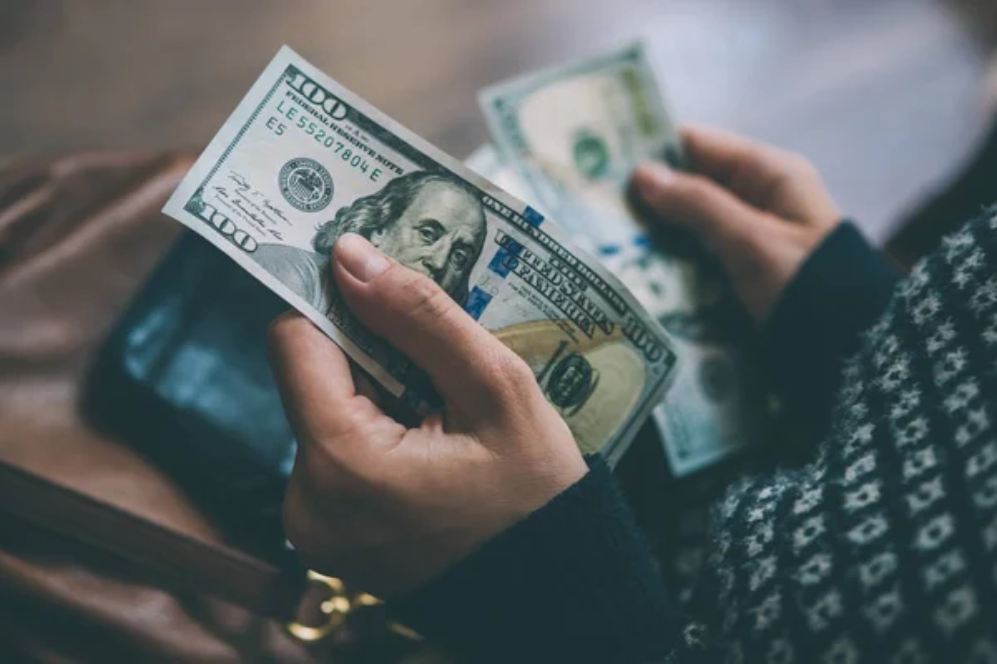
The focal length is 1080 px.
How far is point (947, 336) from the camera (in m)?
0.273
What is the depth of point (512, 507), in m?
0.278
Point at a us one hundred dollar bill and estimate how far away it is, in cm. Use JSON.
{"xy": [429, 231], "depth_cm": 31.4}
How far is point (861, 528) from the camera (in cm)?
25.8
